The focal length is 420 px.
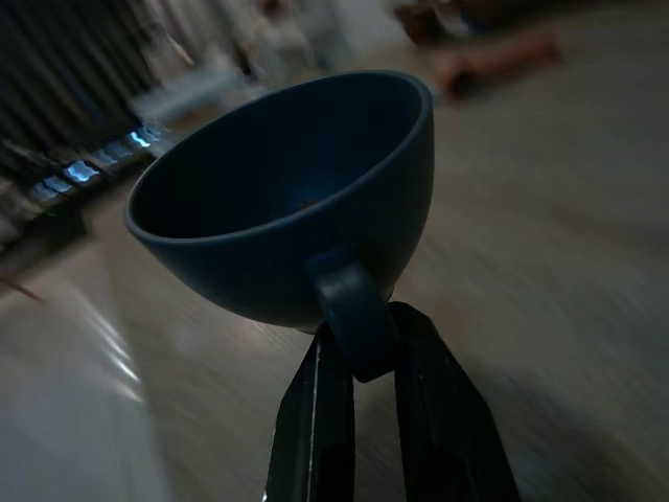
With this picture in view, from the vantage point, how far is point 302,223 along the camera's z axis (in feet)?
0.282

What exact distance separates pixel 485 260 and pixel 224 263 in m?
0.164

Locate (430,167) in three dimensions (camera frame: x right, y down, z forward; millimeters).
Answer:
(25, -21, 112)

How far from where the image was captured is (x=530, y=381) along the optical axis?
6.05 inches

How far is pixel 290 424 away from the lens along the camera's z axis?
0.236ft

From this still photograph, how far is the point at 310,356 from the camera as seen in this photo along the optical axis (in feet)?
0.279

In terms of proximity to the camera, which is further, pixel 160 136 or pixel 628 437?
pixel 160 136

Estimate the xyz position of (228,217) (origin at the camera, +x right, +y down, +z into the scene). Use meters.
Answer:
(-0.043, -0.011, 0.168)

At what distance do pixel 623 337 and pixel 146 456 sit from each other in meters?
0.215

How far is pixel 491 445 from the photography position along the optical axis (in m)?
0.068

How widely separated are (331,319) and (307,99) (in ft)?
0.375

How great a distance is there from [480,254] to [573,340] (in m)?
0.075

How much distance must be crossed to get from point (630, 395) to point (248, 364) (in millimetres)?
169

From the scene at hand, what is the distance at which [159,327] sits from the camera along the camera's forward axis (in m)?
0.303

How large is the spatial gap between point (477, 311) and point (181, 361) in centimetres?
17.4

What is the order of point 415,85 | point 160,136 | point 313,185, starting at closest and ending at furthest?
1. point 415,85
2. point 313,185
3. point 160,136

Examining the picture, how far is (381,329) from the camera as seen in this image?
8.1cm

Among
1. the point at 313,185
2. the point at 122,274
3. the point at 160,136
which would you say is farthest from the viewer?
the point at 160,136

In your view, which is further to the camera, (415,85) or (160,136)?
(160,136)

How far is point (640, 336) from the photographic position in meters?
0.152

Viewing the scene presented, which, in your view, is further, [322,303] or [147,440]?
[147,440]

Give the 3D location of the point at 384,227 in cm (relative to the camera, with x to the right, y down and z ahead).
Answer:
(1.1, -0.4, 9.9)

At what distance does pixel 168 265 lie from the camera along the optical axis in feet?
0.348
